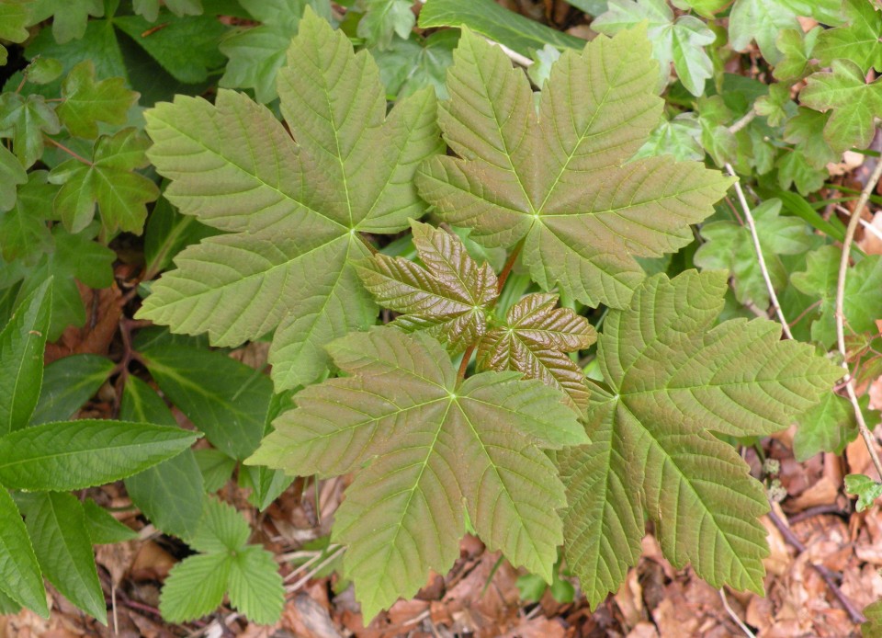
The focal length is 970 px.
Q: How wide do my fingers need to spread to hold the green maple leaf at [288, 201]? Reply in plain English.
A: To grasp the green maple leaf at [288, 201], the gripper must open about 0.106m.
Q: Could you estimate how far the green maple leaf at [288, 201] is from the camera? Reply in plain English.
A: The depth of the green maple leaf at [288, 201] is 0.322m.
